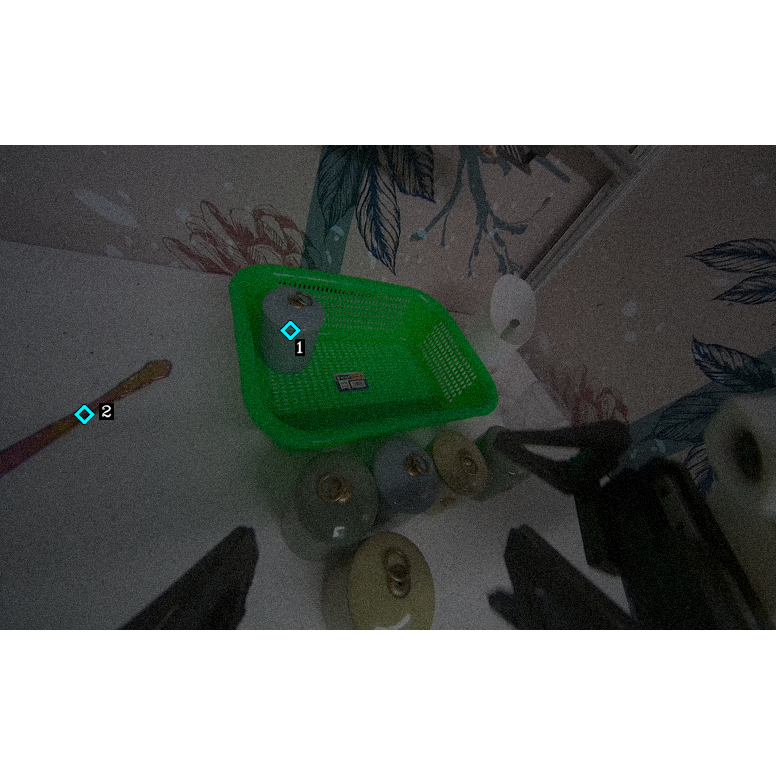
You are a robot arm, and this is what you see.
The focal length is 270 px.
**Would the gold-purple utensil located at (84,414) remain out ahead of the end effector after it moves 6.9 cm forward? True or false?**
True

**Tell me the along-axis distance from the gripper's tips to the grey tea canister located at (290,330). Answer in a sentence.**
Measured along the approach axis, the fingertips are short of the grey tea canister located at (290,330) by 27.2 cm.

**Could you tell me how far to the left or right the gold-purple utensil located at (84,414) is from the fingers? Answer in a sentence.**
The left/right gap between the gripper fingers and the gold-purple utensil located at (84,414) measures 30.3 cm left.

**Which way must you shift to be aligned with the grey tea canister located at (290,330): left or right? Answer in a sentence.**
Compared with the jaws, the grey tea canister located at (290,330) is off to the left.

